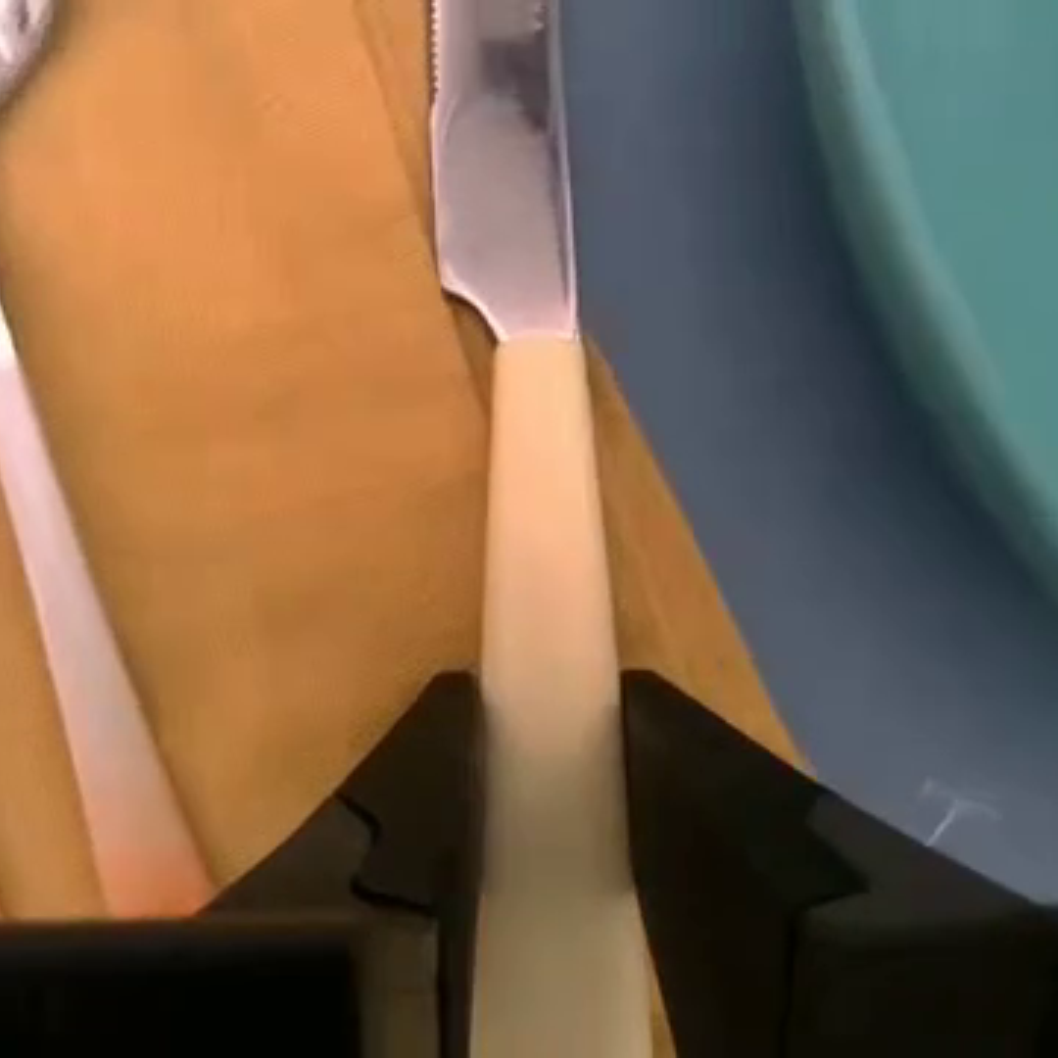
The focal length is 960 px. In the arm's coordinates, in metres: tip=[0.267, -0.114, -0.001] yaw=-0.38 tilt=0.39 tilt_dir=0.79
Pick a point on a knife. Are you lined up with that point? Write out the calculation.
Knife: at (562, 959)
Going straight down, the gripper lands at: (536, 704)
Offset right in the image ≈ -0.001 m
Offset up in the image ≈ -0.023 m
Image right, in the arm's axes = (cos(yaw), sin(yaw)) = (cos(-0.38), sin(-0.38)) = (0.929, -0.371)
Image up, in the arm's axes = (-sin(yaw), cos(yaw)) = (0.371, 0.929)
Move = offset right × image right + offset up × image up = -0.001 × (0.929, -0.371) + (-0.023) × (0.371, 0.929) = (-0.009, -0.021) m
New position = tip + move = (0.267, -0.114) + (-0.009, -0.021) = (0.258, -0.135) m
Distance to move = √((-0.009)² + (-0.021)²) = 0.023 m
Lined up (within 0.02 m)? 0.023 ≥ 0.02, so no
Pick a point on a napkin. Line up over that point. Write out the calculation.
Napkin: at (254, 357)
Going straight down, the gripper lands at: (536, 704)
Offset right in the image ≈ -0.032 m
Offset up in the image ≈ 0.040 m
Image right, in the arm's axes = (cos(yaw), sin(yaw)) = (cos(-0.38), sin(-0.38)) = (0.929, -0.371)
Image up, in the arm's axes = (-sin(yaw), cos(yaw)) = (0.371, 0.929)
Move = offset right × image right + offset up × image up = -0.032 × (0.929, -0.371) + 0.040 × (0.371, 0.929) = (-0.015, 0.049) m
New position = tip + move = (0.267, -0.114) + (-0.015, 0.049) = (0.252, -0.065) m
Distance to move = √((-0.015)² + 0.049²) = 0.051 m
Lined up already (within 0.02 m)? 0.051 ≥ 0.02, so no
